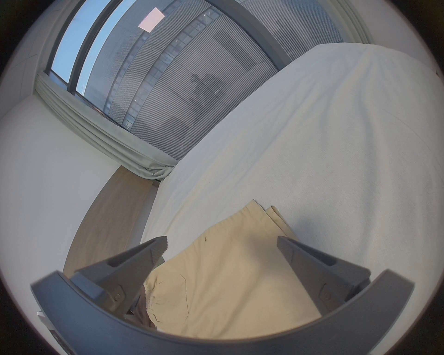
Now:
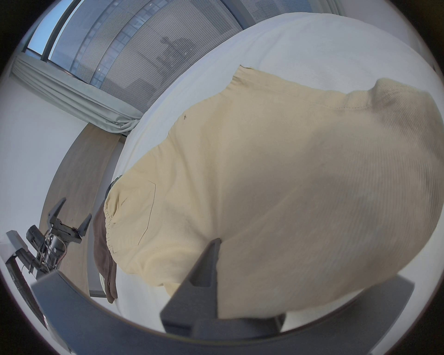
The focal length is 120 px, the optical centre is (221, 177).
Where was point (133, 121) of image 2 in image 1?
[166, 168]
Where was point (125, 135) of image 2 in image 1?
[158, 180]
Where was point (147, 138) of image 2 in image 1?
[186, 231]
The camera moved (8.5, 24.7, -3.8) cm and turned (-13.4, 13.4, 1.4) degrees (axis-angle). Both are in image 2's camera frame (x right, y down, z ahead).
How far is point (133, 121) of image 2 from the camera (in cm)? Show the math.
Match in image 1: (166, 168)
Lens distortion: too large to triangulate
Estimated depth ≈ 95.9 cm
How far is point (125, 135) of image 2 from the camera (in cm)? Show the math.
Match in image 1: (158, 180)
Lens distortion: too large to triangulate
Estimated depth ≈ 105.3 cm
